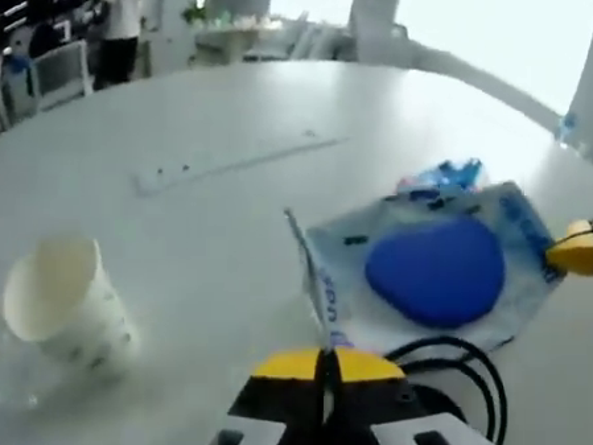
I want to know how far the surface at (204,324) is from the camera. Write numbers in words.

Eighteen centimetres

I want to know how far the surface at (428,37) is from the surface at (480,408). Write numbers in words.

Two hundred sixty-one centimetres

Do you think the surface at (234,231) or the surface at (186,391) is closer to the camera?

The surface at (186,391)

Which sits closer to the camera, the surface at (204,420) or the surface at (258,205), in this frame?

The surface at (204,420)

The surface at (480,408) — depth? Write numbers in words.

Thirteen centimetres

